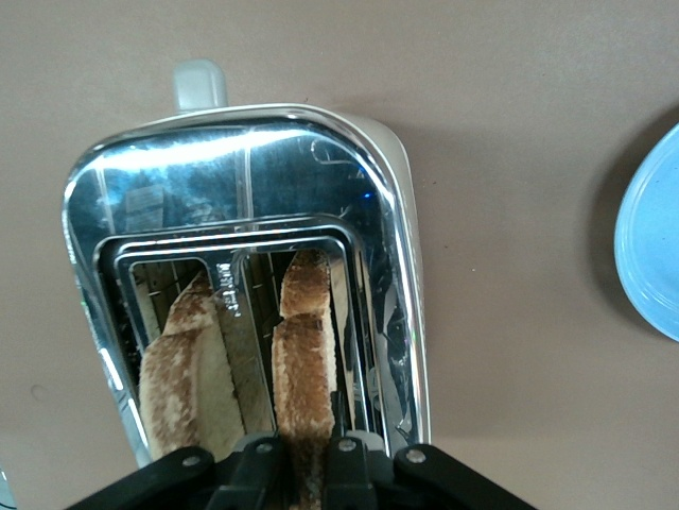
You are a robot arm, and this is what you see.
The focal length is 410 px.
> How much larger is the depth of the spot at (623, 481) than that of the toast slice @ (306, 367) (meters)? Leave out the unit.
0.25
> How far is the spot at (591, 438) from where the picture was taken (meters)? Leave out the unit.
0.37
> Tell me: the spot at (83, 434) or the spot at (473, 21), which is nearer the camera?
spot at (473, 21)
> Is the spot at (359, 475) more remote from the camera than the spot at (241, 446)? (yes/no)
No.
